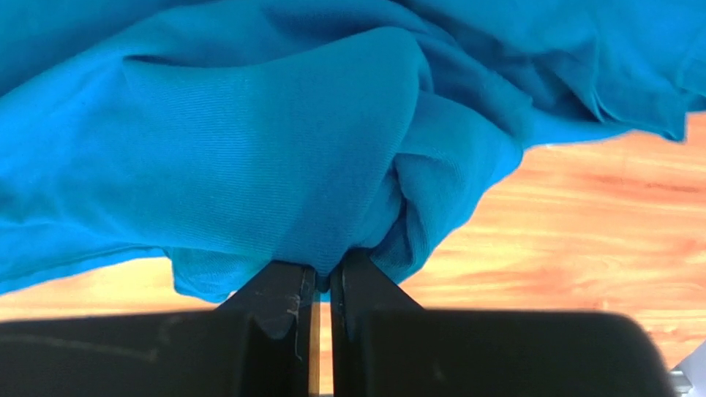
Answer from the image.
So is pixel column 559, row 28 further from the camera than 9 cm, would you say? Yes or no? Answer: Yes
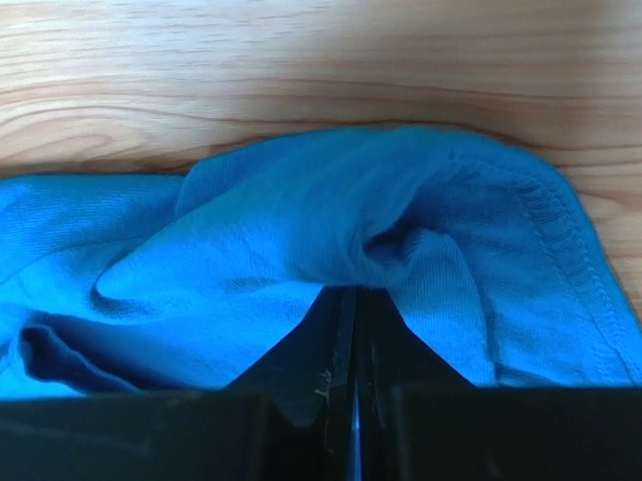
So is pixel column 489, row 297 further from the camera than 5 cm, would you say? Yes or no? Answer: Yes
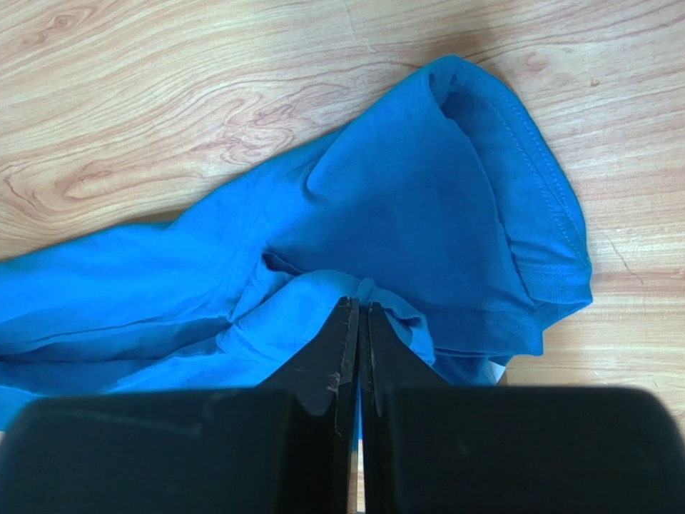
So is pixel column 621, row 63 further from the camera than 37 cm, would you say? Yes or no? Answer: No
